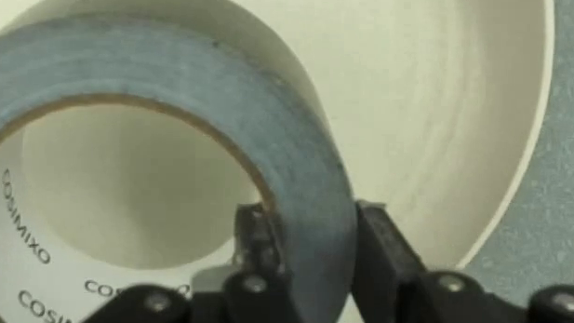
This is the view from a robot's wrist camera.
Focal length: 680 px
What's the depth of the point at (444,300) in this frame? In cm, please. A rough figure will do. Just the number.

13

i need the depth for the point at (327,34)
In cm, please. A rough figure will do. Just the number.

25

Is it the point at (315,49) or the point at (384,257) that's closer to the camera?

point at (384,257)

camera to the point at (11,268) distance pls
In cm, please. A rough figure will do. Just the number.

19

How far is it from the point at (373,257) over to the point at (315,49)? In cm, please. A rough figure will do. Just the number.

11

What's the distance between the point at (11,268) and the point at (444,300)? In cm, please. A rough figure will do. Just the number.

13

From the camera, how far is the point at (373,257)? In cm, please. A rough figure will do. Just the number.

16

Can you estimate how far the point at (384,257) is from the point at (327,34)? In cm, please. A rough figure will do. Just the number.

12

